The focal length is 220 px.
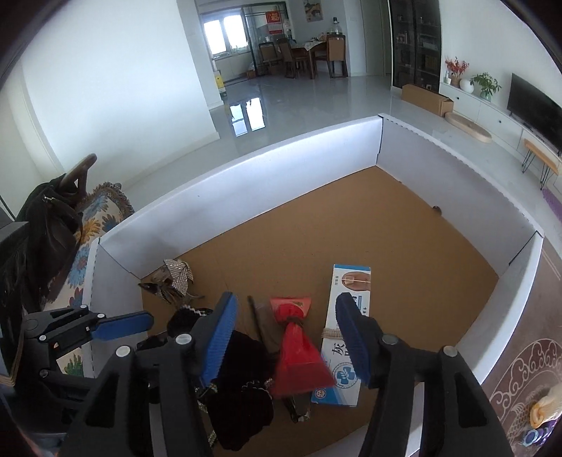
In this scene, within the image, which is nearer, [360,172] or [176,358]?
[176,358]

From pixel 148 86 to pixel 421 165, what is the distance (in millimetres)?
1911

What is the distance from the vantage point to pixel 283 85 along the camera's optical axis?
2.949 metres

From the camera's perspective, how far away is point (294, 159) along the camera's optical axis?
0.891 feet

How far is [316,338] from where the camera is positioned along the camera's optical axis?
201 millimetres

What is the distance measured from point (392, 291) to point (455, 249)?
12.2 cm

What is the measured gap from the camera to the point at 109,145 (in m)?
1.246

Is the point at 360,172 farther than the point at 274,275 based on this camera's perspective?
Yes

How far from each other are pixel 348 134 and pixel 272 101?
276.0 centimetres

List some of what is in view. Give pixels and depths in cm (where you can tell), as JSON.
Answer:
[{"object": "medicine box", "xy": [338, 364], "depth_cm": 16.7}, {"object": "red bow", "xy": [297, 348]}, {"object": "flowered cushion", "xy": [95, 218]}, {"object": "patterned rug", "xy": [527, 369]}, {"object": "box walls", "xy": [246, 183], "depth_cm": 26.5}, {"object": "dark bag", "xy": [46, 225]}]

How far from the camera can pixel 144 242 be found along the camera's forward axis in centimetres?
24.6

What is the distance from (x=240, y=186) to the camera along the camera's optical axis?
26.3 cm

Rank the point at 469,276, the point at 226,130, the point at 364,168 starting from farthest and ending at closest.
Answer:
the point at 226,130 → the point at 364,168 → the point at 469,276

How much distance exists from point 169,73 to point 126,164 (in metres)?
0.883

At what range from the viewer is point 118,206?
790 mm

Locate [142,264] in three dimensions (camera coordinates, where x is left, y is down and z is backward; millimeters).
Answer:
(207, 33, -267)

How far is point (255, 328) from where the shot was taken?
217 mm

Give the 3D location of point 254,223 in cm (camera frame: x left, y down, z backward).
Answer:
(4.3, -2.7, -30.9)
